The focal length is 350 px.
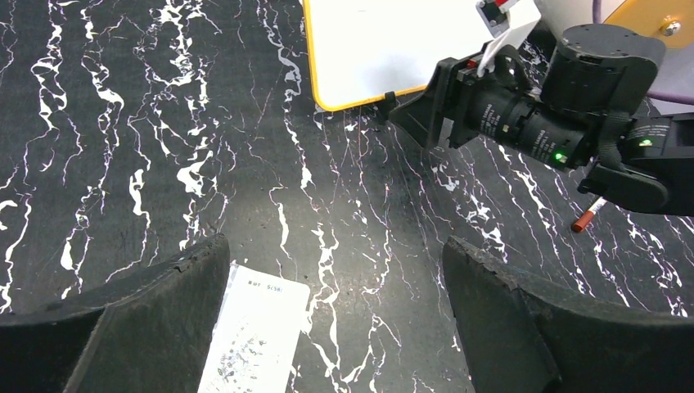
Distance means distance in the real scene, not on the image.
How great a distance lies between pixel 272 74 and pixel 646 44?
1.263 feet

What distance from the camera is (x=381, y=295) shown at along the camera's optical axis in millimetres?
374

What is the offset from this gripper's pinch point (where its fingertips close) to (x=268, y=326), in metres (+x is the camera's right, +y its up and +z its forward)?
(-0.064, -0.100, 0.179)

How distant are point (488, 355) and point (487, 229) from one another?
372 mm

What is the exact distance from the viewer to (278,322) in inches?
13.08

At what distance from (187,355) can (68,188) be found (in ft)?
1.07

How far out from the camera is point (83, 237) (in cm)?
32.6

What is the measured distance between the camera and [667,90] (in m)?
0.69

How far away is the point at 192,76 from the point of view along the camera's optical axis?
438mm

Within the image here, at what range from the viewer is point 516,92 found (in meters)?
0.34

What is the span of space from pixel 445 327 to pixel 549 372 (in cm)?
32.5

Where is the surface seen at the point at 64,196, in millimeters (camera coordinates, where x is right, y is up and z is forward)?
(-267, 3, 337)

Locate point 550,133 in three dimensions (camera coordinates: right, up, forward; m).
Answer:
(0.186, 0.059, 0.311)

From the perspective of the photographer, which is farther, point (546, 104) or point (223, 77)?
point (223, 77)

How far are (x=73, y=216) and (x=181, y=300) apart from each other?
309mm

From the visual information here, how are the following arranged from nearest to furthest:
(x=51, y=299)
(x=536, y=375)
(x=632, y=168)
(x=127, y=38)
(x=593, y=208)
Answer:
(x=536, y=375), (x=632, y=168), (x=51, y=299), (x=127, y=38), (x=593, y=208)

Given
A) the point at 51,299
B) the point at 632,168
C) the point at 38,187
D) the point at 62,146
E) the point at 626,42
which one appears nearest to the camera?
the point at 626,42

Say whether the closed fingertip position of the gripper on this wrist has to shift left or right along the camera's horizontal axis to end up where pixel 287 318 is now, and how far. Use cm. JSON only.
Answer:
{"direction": "left", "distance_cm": 4.8}

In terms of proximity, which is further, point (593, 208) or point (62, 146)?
point (593, 208)

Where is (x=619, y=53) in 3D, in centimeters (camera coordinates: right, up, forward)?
(19.8, 10.4, 24.8)

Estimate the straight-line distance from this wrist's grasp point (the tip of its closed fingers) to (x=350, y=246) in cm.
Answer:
24.3

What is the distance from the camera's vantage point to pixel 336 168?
1.413 ft

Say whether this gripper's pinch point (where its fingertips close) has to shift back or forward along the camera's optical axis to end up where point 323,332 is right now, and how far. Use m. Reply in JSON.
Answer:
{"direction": "forward", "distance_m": 0.193}

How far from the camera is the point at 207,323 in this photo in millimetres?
123

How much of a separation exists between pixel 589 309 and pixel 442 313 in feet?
1.09

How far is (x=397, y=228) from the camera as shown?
0.41 m
